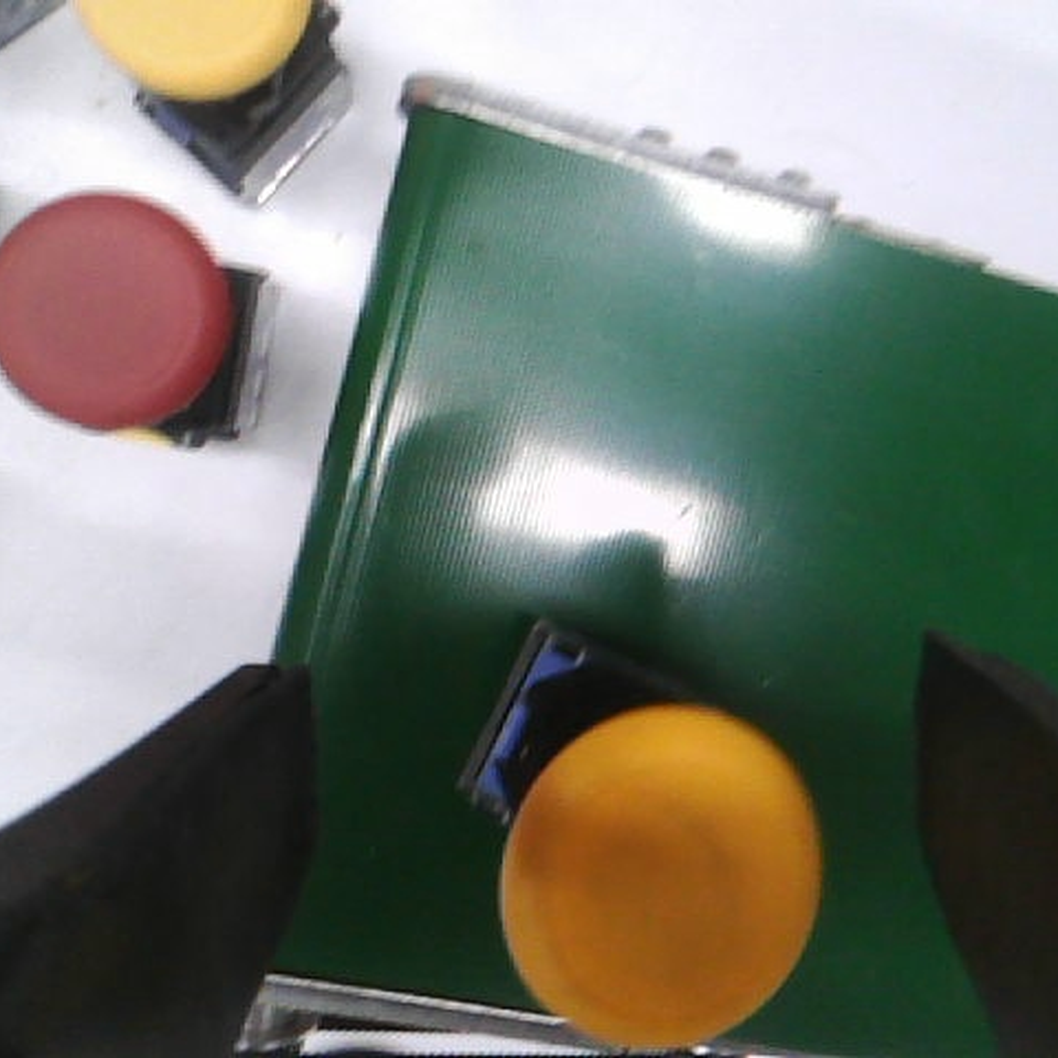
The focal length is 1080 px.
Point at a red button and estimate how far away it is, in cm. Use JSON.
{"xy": [109, 314], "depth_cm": 17.9}
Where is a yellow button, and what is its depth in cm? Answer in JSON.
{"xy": [192, 49], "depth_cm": 18.1}
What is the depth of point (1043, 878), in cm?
9.1
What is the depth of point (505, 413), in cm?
19.6
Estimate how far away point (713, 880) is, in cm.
12.2
